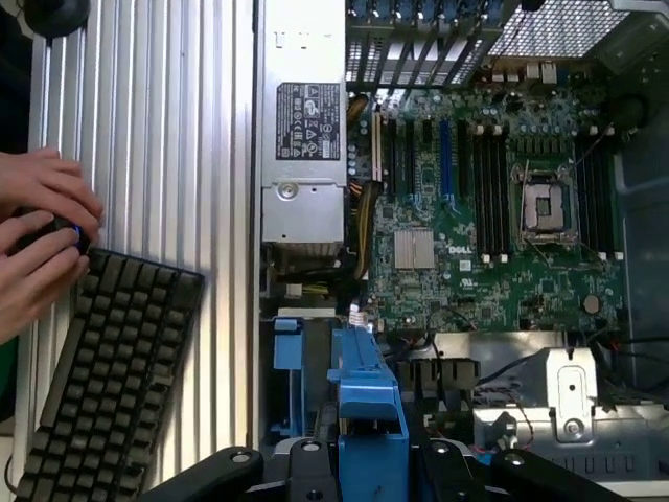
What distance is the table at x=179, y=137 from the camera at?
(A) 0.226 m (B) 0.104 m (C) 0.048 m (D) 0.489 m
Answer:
D
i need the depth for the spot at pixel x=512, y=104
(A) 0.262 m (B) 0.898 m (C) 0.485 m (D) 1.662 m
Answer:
C
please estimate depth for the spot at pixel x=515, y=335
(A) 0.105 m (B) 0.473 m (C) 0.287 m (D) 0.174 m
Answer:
B
